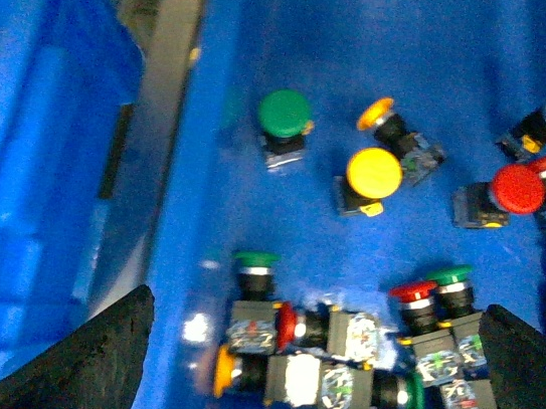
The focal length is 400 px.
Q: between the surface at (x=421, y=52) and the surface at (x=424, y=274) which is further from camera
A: surface at (x=421, y=52)
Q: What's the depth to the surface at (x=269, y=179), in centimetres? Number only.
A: 34.9
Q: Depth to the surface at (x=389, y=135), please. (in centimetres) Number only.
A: 33.8
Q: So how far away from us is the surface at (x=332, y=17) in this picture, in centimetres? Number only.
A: 41.0
